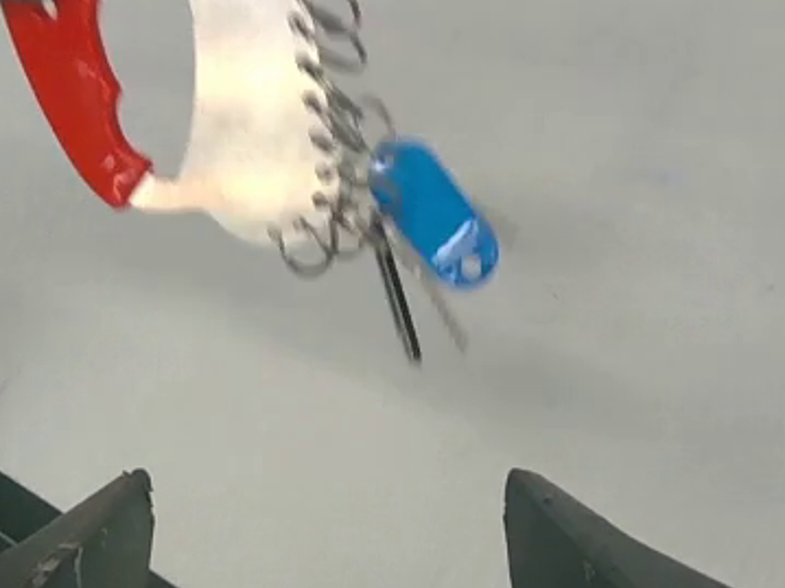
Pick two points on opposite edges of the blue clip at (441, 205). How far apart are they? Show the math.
Actual size ≈ 2.1 cm
Opposite edges: (403, 235), (462, 190)
Size in the image = √((462 - 403)² + (235 - 190)²) = 74 px
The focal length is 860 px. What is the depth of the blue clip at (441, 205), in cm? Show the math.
Distance from the camera = focal length × actual size / size in the image = 860 × 2.1 / 74 = 24.4 cm
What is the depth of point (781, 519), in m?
0.356
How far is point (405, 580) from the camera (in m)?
0.419
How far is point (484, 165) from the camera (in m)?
0.475
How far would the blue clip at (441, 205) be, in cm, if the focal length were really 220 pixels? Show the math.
Distance from the camera = focal length × actual size / size in the image = 220 × 2.1 / 74 = 6.2 cm
